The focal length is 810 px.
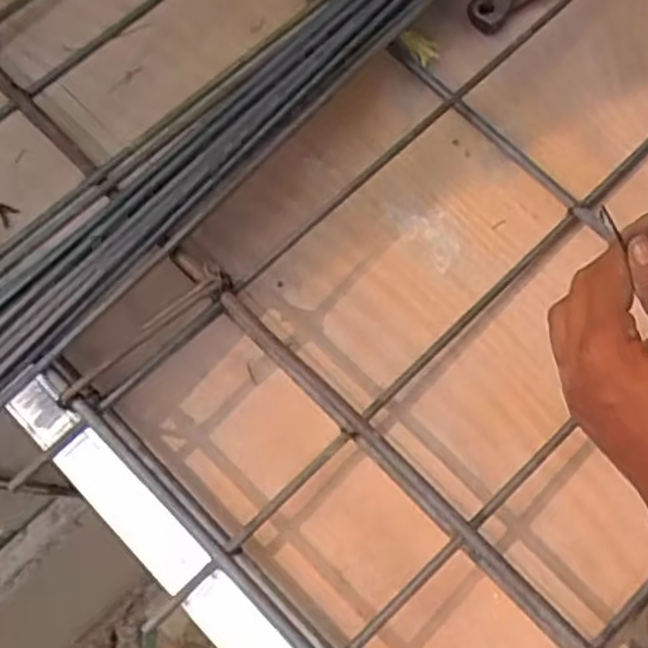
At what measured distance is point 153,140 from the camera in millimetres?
506

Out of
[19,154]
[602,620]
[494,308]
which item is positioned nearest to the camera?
[602,620]

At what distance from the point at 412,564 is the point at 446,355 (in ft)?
0.427

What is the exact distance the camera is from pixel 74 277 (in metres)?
0.477

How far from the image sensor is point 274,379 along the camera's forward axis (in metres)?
0.539

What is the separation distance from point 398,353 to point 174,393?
0.150m

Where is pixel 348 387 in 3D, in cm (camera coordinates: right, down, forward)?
(1.6, 4.1, 52.7)

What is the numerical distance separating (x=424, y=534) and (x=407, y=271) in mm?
170

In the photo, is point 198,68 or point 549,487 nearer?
point 549,487

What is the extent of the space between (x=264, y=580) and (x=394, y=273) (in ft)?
0.683

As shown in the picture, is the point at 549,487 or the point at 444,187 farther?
the point at 444,187

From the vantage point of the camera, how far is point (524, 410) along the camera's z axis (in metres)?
0.511

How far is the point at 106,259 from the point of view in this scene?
48.1 centimetres

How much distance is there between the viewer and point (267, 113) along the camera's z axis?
49.6 centimetres

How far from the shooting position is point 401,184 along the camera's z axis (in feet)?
1.817

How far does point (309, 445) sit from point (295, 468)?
17mm

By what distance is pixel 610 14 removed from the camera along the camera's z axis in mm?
553

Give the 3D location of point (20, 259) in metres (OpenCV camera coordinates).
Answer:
(-0.179, -0.039, 0.502)

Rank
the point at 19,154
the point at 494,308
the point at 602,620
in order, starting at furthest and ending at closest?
the point at 19,154, the point at 494,308, the point at 602,620

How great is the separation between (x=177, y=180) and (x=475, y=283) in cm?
19.9

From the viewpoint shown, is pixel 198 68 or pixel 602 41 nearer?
pixel 602 41

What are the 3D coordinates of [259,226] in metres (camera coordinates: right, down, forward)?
(-0.044, -0.067, 0.556)

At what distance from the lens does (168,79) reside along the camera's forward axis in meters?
0.636
